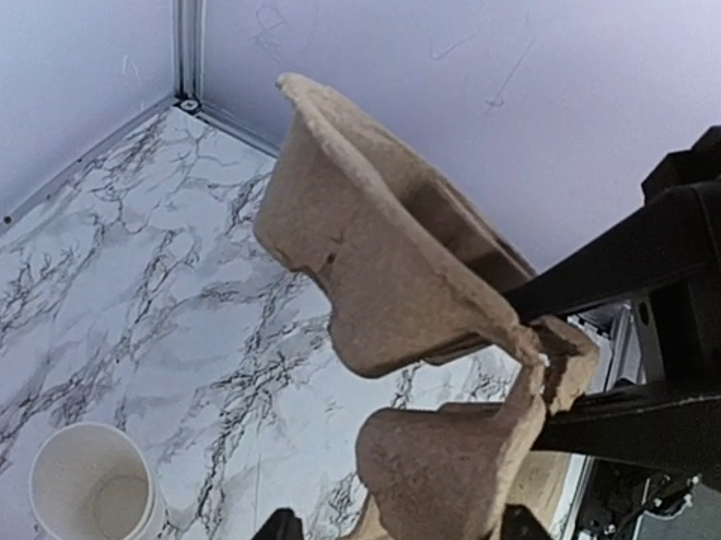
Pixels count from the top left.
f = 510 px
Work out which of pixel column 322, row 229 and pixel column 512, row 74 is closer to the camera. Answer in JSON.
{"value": "pixel column 322, row 229"}
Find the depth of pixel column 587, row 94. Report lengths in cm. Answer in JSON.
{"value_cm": 47}
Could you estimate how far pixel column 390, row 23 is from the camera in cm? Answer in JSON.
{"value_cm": 53}
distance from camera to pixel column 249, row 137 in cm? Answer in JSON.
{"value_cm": 68}
